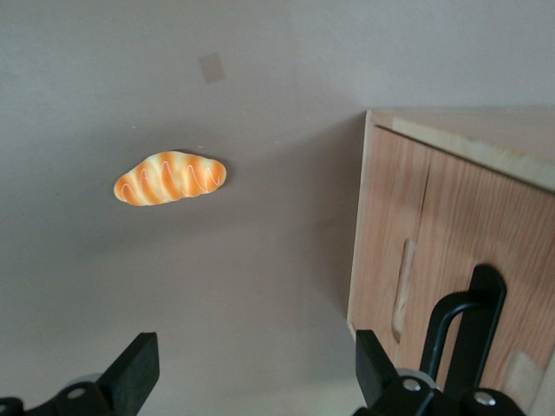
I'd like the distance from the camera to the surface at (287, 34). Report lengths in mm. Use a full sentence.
The distance between the lens and the surface at (287, 34) is 388 mm.
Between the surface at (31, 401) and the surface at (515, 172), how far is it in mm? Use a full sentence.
The direct distance between the surface at (515, 172) and the surface at (31, 401) works out to 732 mm.
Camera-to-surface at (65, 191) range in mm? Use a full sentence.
As far as I can tell, the surface at (65, 191) is 430 mm from the camera.
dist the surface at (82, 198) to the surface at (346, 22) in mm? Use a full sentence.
Measured point to point, the surface at (82, 198) and the surface at (346, 22) are 394 mm apart.
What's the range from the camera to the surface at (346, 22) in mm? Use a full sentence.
The z-distance from the camera to the surface at (346, 22) is 390 mm.
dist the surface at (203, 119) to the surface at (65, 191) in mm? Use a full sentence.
distance from the surface at (203, 119) to the surface at (65, 191) is roughly 203 mm
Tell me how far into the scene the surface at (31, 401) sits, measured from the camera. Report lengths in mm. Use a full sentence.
Measured from the camera, the surface at (31, 401) is 552 mm away.
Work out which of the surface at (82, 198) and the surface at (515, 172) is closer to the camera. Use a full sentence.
Checking the surface at (82, 198) against the surface at (515, 172), the one with less depth is the surface at (515, 172).
